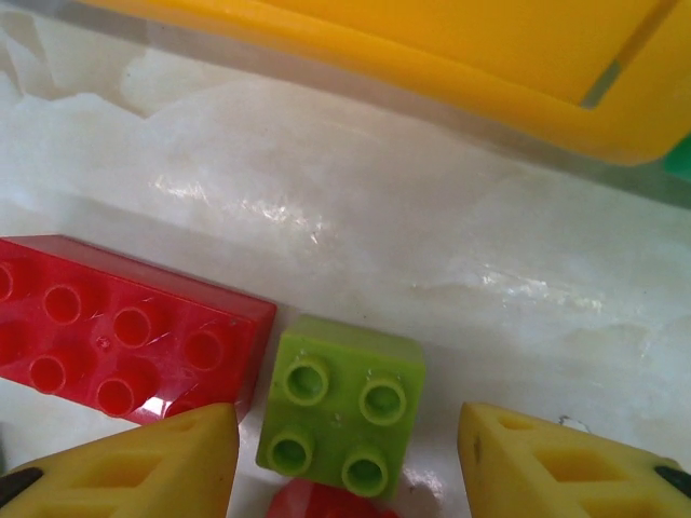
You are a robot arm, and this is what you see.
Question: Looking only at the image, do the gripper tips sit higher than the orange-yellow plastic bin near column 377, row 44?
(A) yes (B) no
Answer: (B)

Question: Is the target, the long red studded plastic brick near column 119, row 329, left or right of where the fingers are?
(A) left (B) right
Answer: (A)

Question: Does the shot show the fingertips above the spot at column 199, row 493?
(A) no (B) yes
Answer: (B)

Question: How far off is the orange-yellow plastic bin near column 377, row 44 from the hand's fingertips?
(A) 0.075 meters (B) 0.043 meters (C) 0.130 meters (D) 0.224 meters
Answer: (A)

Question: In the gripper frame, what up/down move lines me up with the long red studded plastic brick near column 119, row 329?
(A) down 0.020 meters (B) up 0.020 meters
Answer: (B)

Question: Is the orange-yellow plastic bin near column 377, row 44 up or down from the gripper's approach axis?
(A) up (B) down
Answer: (A)

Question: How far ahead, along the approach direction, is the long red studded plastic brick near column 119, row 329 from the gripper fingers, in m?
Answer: 0.007 meters.

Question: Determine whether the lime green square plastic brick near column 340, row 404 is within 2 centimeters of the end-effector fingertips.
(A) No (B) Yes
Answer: (B)

